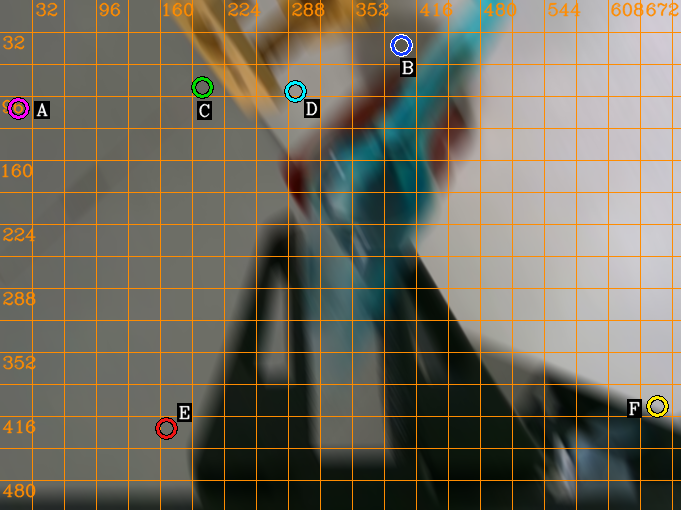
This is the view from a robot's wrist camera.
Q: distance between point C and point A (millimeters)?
155 millimeters.
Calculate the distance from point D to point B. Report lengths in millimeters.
136 millimeters.
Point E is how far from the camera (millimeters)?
471 millimeters.
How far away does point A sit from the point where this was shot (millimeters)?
333 millimeters.
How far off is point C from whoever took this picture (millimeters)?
419 millimeters.
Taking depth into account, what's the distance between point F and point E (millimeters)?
456 millimeters.
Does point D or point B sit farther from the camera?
Point D.
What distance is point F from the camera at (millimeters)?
403 millimeters.
